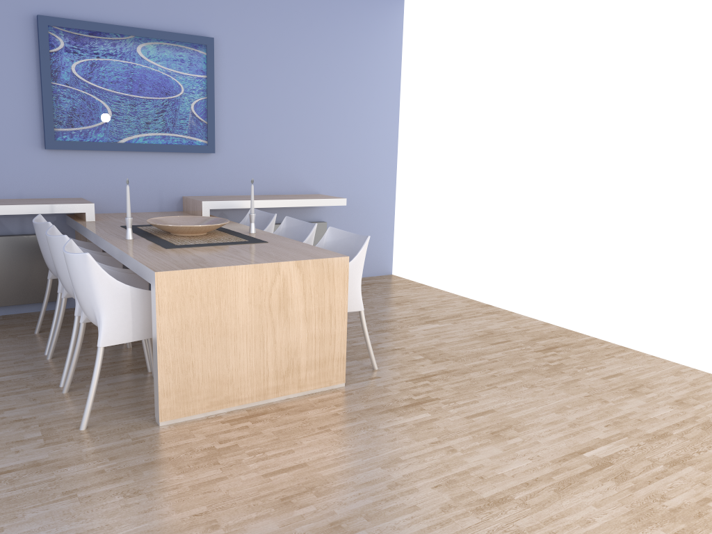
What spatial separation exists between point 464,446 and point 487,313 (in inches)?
92.2

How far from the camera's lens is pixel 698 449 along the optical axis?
2.76 meters

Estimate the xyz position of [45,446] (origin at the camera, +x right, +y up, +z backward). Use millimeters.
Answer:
(-1308, -754, -2597)

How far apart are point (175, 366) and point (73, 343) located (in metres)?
0.79

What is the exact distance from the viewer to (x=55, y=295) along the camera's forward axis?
4.57 metres

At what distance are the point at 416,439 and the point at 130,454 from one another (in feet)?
4.01

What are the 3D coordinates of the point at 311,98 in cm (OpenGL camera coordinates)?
(-40, 151, -552)

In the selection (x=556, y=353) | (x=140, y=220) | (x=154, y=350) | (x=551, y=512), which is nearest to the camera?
(x=551, y=512)

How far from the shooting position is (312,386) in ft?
10.6

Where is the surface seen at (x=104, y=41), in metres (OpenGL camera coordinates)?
(-1.82, 1.63, -4.46)

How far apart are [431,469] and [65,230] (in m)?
3.42

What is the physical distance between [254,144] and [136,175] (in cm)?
103

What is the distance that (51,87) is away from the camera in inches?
170

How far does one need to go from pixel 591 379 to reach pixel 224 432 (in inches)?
83.1

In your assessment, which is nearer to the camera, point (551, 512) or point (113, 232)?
point (551, 512)

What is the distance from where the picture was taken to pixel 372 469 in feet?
8.19

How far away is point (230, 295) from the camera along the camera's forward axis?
2887 millimetres

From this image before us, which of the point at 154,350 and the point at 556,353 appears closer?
the point at 154,350

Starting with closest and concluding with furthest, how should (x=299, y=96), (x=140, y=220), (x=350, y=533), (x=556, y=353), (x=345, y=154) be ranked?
(x=350, y=533)
(x=556, y=353)
(x=140, y=220)
(x=299, y=96)
(x=345, y=154)

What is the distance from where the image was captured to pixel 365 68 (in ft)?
19.0

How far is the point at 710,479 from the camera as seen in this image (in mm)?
2506

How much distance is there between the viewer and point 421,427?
2884 mm

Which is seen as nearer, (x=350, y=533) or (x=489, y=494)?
(x=350, y=533)
